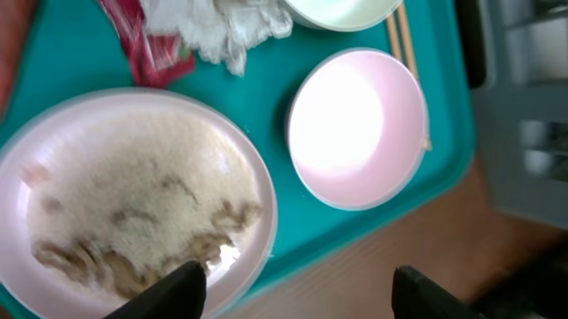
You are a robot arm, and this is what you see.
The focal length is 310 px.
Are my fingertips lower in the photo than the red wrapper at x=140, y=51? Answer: Yes.
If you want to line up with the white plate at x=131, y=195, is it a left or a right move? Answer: Left, that's it.
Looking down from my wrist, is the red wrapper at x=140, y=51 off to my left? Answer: Yes.
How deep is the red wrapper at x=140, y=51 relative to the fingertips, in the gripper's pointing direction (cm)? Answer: Close to 13.4 centimetres.
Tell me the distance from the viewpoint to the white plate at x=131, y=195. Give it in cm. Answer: 21.8 centimetres or so.
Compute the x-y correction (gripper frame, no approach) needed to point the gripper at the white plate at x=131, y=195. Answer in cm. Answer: The gripper should go 12.1 centimetres left and 4.1 centimetres down.
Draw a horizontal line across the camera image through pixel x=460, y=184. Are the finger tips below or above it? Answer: In the camera image, the finger tips are below pixel x=460, y=184.
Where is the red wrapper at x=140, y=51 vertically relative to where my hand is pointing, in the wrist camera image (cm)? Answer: It's 5.5 centimetres up.
